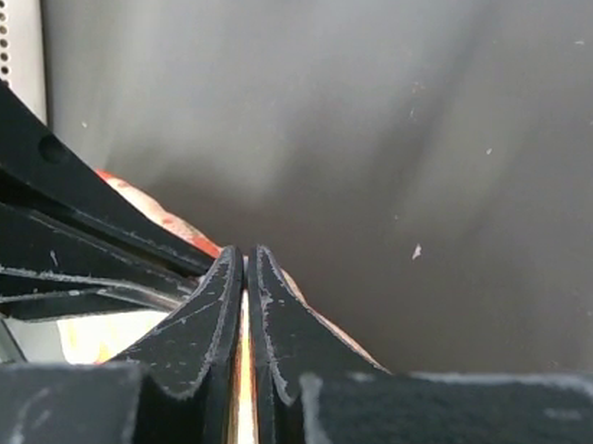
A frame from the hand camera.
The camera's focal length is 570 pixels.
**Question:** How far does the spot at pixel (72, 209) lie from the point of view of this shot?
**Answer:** approximately 6.2 in

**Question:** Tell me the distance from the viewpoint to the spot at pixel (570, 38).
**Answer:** approximately 7.9 in

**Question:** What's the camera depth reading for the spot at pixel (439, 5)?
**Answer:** approximately 9.1 in

